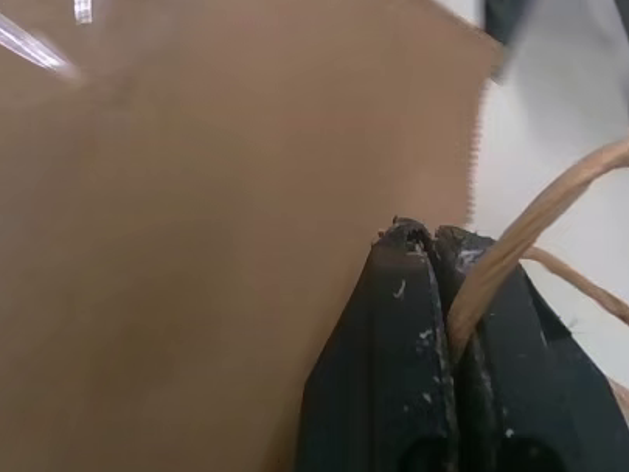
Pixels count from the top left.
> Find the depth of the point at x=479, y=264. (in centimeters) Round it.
7 centimeters
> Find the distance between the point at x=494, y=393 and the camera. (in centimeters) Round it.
6 centimeters
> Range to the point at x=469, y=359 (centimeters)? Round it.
6 centimeters
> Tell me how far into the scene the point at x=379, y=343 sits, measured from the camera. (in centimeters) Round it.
6 centimeters
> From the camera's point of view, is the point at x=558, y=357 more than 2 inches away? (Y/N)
Y
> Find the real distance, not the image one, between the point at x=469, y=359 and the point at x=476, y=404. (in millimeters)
5 millimeters
